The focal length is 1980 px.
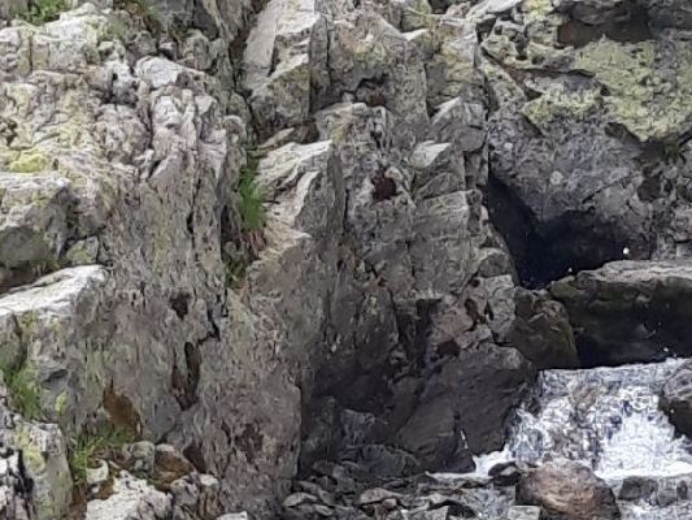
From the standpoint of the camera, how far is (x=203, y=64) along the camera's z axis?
21852 millimetres

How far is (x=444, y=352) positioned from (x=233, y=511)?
7.05 m

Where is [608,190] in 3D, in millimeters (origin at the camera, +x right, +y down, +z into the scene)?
(4846, -1284, 36292)

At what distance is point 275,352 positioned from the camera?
20.0 metres

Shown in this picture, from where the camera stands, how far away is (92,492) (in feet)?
50.1

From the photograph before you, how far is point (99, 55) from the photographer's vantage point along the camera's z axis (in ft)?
62.6

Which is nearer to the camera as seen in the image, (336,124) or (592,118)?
(336,124)

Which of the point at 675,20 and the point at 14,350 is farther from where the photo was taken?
the point at 675,20

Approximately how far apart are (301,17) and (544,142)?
13.1 metres

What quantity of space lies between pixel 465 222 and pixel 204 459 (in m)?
8.13

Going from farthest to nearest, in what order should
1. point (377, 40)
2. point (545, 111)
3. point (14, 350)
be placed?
1. point (545, 111)
2. point (377, 40)
3. point (14, 350)

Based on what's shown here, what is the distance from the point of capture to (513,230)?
1430 inches

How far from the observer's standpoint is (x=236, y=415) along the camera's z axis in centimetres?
1881

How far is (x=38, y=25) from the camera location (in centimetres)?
1928

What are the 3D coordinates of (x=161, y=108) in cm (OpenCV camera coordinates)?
(-172, -142, 1868)

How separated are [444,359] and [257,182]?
4.56 m

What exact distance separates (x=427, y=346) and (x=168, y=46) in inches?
225

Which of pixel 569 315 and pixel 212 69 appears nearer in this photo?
pixel 212 69

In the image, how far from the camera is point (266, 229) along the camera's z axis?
66.9 ft

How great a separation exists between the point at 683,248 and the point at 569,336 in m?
9.66

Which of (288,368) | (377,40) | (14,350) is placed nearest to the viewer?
(14,350)

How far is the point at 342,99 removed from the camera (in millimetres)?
24023

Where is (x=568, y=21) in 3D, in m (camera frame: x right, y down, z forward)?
(4.17, -4.48, 36.96)
